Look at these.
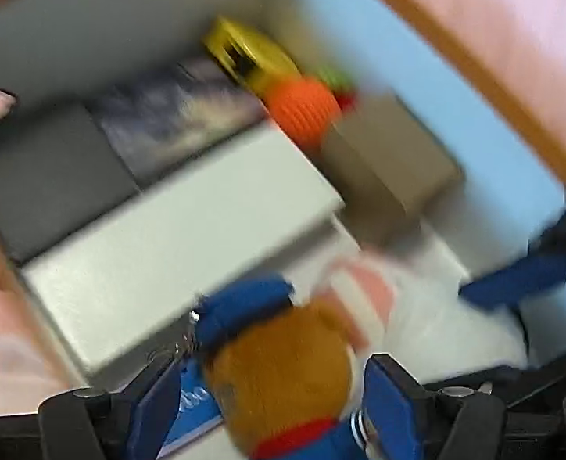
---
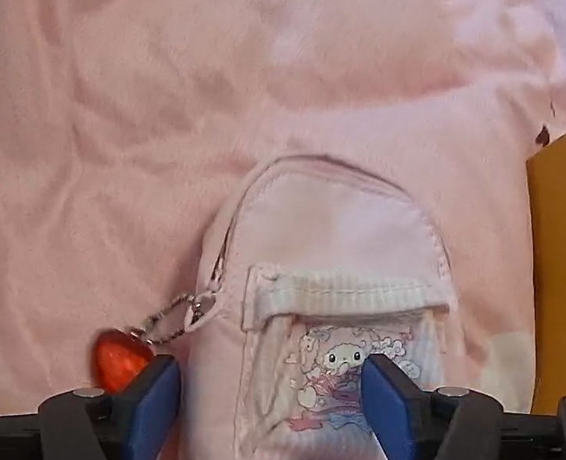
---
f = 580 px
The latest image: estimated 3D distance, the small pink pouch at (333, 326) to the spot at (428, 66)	151 mm
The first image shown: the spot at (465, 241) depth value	276 mm
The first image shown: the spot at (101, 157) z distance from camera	273 mm
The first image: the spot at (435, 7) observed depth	273 mm
